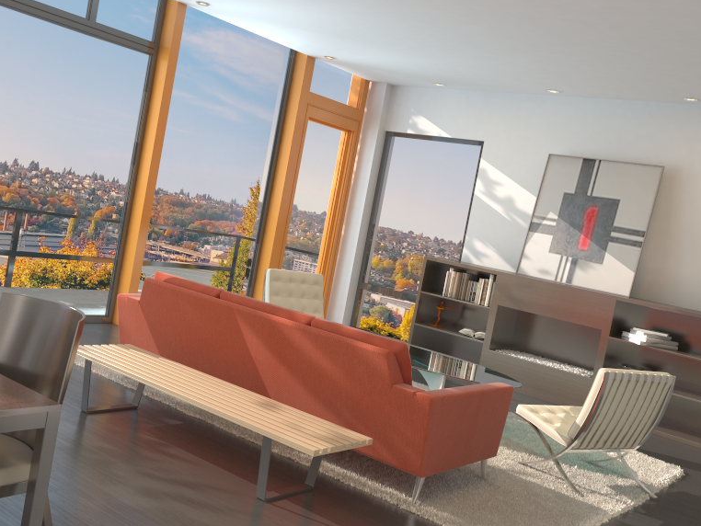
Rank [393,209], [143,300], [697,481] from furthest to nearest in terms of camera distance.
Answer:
[393,209], [697,481], [143,300]

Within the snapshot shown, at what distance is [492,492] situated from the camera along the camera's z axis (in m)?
4.80

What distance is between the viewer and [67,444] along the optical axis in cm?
430

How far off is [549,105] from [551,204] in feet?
3.82

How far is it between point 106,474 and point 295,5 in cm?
450

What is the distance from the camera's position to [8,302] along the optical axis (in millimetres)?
2960

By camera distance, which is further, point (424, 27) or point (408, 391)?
point (424, 27)

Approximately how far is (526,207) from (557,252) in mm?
781

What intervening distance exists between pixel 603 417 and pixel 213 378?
2.44m

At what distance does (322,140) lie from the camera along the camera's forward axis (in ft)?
32.4

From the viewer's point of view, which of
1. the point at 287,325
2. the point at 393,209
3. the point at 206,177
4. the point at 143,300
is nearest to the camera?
the point at 287,325

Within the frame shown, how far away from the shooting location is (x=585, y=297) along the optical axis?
26.2 ft

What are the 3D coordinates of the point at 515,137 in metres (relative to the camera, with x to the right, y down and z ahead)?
(1.86, -1.41, 9.24)

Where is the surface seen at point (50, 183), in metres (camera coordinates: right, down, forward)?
(-2.66, -0.70, 7.12)

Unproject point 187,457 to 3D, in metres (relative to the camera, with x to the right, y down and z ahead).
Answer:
(-0.90, 1.07, 4.46)

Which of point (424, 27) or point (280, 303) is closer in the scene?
point (424, 27)

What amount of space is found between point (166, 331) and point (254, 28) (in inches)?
160

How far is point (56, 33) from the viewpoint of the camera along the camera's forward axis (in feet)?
22.6

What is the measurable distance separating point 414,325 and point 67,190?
3.96 meters

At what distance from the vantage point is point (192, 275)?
8.69 metres

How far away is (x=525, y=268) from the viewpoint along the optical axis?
8.70 metres

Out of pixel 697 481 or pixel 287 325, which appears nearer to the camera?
pixel 287 325

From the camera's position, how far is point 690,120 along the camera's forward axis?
817 cm
